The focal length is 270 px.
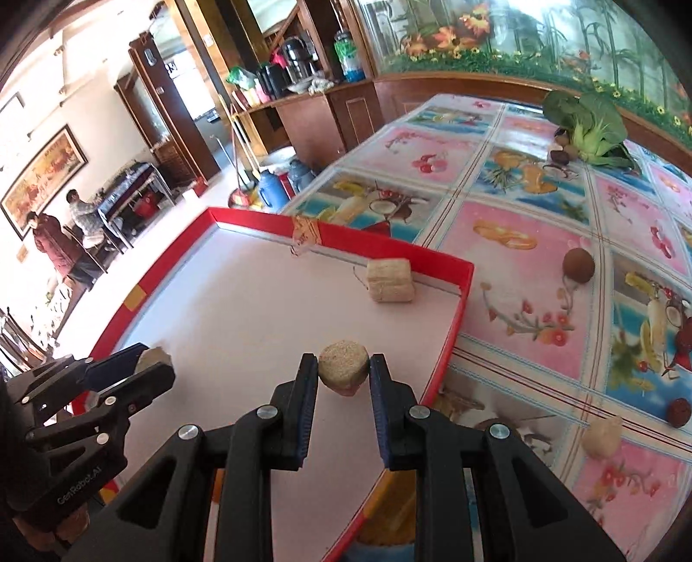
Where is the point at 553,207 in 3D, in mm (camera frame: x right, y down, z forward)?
(193, -77, 177)

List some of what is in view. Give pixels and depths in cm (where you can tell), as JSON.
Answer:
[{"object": "dark red fruit", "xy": [678, 412]}, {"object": "brown round fruit", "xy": [578, 266]}, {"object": "red-rimmed tray", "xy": [437, 255], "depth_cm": 14.5}, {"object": "angular beige chunk", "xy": [152, 357]}, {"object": "ribbed beige block", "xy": [391, 281], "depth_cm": 14.8}]

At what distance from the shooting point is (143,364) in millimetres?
137

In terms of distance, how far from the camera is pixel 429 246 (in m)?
0.19

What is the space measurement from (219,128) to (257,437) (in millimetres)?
4999

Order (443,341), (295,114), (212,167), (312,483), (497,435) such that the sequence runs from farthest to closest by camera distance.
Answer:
(212,167) → (295,114) → (443,341) → (312,483) → (497,435)

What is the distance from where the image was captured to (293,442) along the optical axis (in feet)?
0.22

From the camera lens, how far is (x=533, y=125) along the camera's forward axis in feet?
0.93

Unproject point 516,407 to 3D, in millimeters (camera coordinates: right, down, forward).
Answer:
(89, 59, 107)

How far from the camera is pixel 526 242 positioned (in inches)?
6.53

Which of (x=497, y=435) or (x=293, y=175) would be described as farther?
(x=293, y=175)

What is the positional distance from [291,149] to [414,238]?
1.76 meters

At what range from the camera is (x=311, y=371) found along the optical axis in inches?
4.05

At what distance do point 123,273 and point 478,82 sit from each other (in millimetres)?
3448

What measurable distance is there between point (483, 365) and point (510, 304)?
4.6cm

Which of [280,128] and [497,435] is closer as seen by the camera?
[497,435]

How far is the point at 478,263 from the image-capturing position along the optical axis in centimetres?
16.8

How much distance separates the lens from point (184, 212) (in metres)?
2.59
